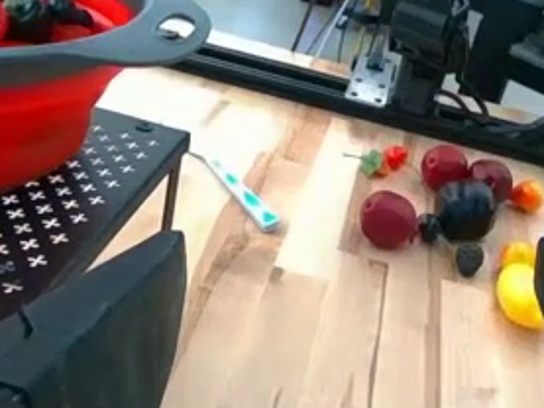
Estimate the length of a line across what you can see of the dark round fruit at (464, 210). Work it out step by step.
Physical size ≈ 4.5 cm
Endpoints: (436, 210), (493, 210)
Size in pixels = 493 − 436 = 57 px
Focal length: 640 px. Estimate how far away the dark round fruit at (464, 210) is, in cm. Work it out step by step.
Depth = focal length × physical size ÷ size in pixels = 640 × 4.5 ÷ 57 = 50.5 cm
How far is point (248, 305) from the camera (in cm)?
39.8
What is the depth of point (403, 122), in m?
0.665
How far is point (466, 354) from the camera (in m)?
0.397
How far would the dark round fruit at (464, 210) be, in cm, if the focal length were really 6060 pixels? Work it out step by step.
Depth = focal length × physical size ÷ size in pixels = 6060 × 4.5 ÷ 57 = 478.4 cm
